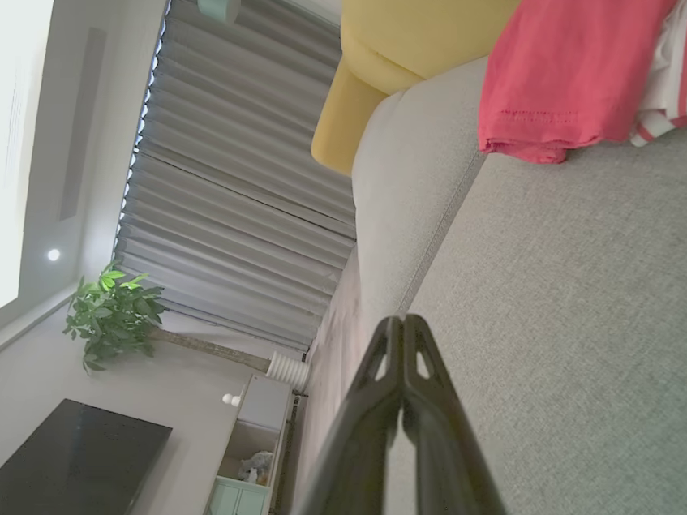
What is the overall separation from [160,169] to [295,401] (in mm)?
2307

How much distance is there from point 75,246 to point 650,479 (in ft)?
14.77

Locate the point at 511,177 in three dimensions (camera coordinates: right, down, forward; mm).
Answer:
(132, -64, 307)

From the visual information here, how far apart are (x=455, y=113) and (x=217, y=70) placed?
3.28 metres

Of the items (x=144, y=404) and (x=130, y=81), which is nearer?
(x=144, y=404)

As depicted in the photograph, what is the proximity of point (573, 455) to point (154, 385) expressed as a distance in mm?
3546

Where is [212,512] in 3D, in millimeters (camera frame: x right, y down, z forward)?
(-698, 1359, 2094)

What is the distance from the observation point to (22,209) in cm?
304.3

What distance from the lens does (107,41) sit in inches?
129.21

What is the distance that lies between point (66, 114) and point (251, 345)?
7.658ft

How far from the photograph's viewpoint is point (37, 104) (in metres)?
2.86

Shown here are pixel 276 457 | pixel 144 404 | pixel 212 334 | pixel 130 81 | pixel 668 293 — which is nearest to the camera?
pixel 668 293

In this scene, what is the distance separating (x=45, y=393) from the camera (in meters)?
2.84

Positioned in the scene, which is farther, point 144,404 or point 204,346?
point 204,346

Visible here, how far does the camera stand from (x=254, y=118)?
3.54 meters

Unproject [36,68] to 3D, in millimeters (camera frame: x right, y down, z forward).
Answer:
(-1849, -1137, 2714)

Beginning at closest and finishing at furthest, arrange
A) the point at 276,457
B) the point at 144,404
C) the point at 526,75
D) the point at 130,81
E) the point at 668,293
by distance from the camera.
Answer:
the point at 668,293 → the point at 526,75 → the point at 276,457 → the point at 144,404 → the point at 130,81

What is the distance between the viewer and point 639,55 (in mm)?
160

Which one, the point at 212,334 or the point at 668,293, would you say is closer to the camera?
the point at 668,293

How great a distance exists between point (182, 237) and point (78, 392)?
154.2cm

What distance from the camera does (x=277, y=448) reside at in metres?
2.69

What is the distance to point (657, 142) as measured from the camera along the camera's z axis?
17.2 cm

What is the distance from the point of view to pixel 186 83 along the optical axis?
11.441 ft
